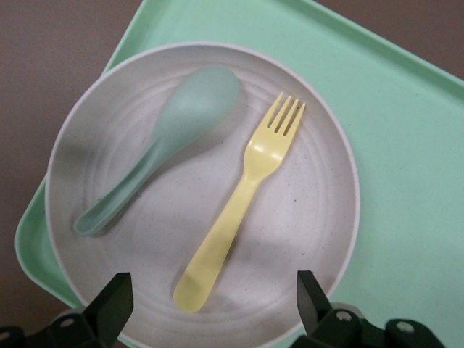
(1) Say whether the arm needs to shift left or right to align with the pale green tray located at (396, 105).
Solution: right
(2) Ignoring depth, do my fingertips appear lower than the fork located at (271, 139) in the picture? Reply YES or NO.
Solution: YES
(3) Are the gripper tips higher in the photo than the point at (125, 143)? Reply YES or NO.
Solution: NO
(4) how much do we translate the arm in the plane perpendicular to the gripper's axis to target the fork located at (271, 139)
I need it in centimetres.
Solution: right by 3.7, up by 8.0
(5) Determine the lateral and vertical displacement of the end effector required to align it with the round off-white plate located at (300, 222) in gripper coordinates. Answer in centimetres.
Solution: right by 5.7, up by 2.3
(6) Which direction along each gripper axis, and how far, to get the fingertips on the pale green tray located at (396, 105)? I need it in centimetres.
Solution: right by 12.4, up by 10.4, forward by 3.9
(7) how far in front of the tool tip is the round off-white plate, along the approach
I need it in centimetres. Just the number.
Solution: 3.2
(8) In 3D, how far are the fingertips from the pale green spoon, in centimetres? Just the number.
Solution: 10.8
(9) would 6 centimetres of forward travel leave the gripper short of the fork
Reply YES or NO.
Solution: NO
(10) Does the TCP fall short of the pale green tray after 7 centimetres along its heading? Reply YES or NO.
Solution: NO
